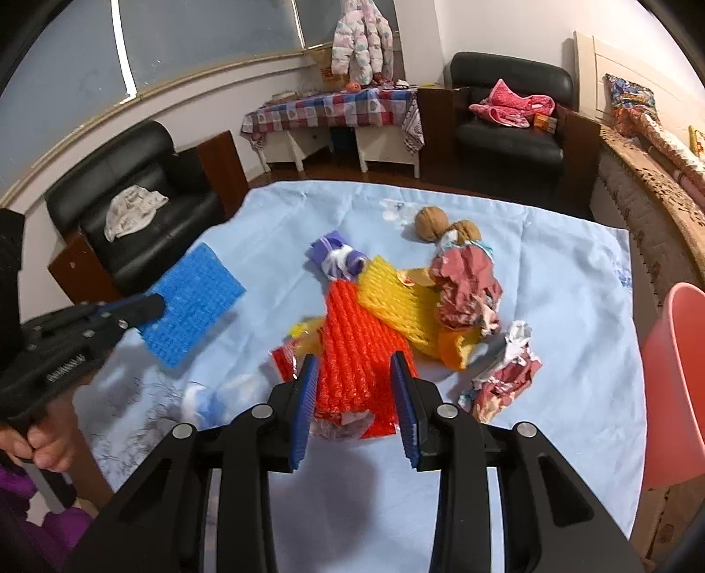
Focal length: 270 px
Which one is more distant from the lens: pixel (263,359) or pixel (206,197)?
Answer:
Pixel (206,197) is deeper.
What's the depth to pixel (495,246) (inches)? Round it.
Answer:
I'd say 10 inches.
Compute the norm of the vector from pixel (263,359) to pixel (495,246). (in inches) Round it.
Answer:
They're about 10 inches apart.
